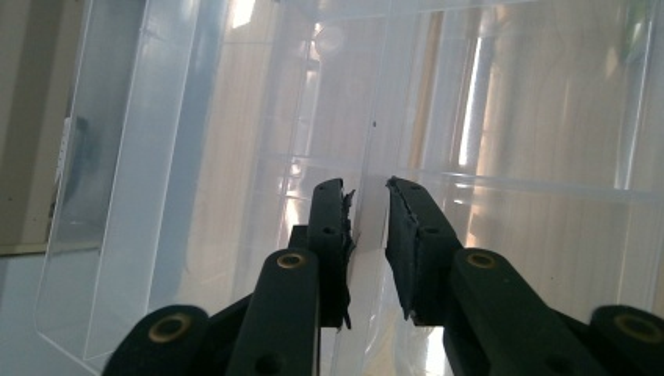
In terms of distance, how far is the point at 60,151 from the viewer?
1.083 metres

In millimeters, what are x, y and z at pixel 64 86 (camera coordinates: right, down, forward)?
(-853, -320, 1074)

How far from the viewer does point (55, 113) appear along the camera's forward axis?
105.9 cm

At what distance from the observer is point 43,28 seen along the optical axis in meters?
1.014

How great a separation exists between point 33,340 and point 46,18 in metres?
0.986

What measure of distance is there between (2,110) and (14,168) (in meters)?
0.165

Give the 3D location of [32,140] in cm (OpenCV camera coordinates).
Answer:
(-90.5, -14.2, 101.5)

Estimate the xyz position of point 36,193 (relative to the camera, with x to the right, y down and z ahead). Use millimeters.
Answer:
(-911, 19, 1038)

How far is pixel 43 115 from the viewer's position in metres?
1.031

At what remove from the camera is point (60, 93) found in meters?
1.065

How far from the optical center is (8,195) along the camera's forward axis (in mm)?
983

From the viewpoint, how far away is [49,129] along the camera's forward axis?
105.0 cm

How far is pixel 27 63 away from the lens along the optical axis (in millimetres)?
991

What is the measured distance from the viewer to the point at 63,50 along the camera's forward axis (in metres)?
1.063

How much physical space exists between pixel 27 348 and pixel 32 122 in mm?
686
